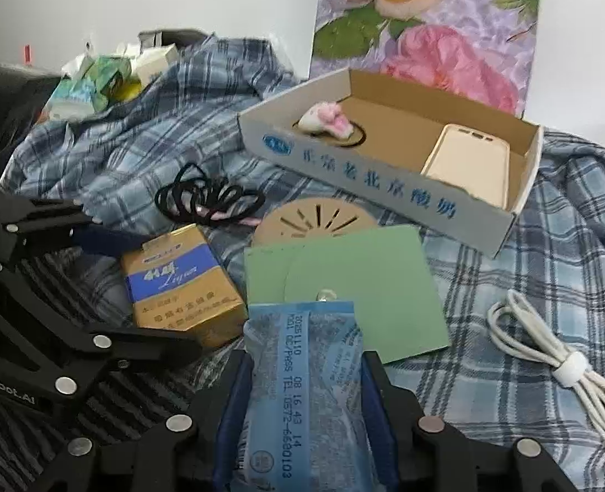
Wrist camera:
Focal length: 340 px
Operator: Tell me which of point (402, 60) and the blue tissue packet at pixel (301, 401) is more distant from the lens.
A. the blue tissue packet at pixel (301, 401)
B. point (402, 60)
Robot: B
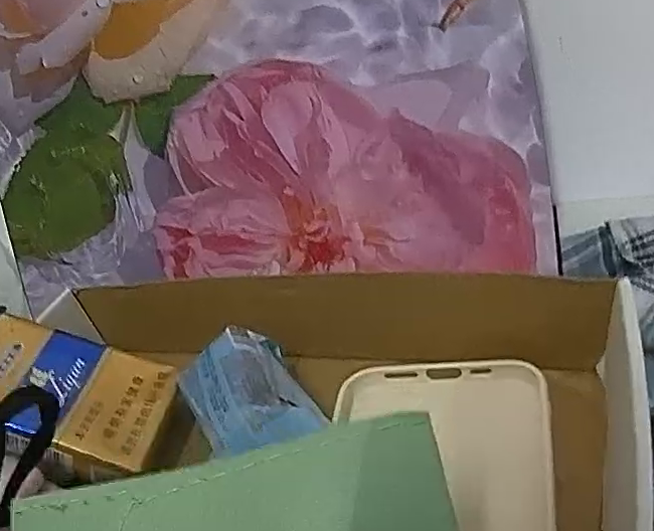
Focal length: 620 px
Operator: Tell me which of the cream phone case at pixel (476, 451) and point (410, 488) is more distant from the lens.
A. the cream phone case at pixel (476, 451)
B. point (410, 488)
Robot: A
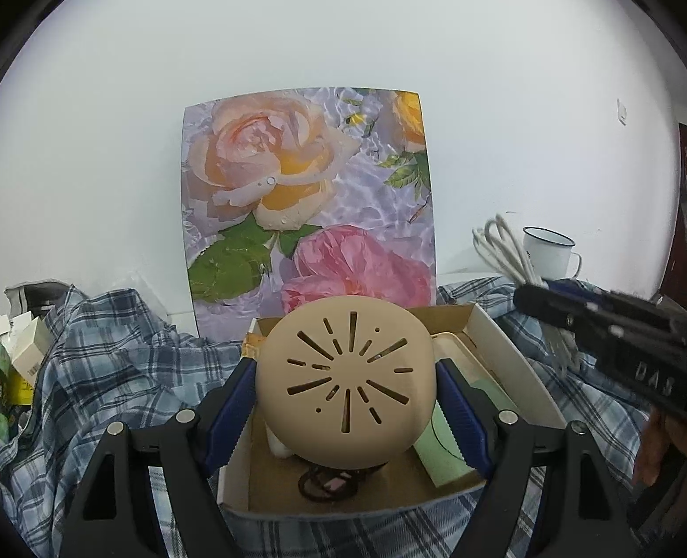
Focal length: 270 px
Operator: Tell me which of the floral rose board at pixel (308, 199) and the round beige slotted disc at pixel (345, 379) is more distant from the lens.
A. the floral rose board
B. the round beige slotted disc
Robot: A
